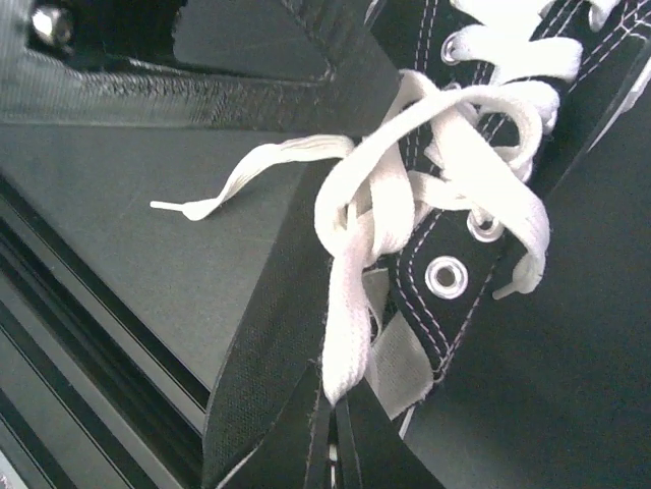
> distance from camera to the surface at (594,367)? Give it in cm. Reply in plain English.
About 13.1 centimeters from the camera.
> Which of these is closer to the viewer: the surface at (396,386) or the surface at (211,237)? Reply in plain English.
The closer one is the surface at (396,386).
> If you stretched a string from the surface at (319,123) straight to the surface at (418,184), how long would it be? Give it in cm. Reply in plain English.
Around 2.8 centimeters, point to point.
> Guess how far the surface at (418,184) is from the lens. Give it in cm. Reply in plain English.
Somewhere near 9.7 centimeters.
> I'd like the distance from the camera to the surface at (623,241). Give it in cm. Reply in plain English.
About 13.3 centimeters.
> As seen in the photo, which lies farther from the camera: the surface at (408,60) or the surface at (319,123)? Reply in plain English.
The surface at (408,60) is the farther one.
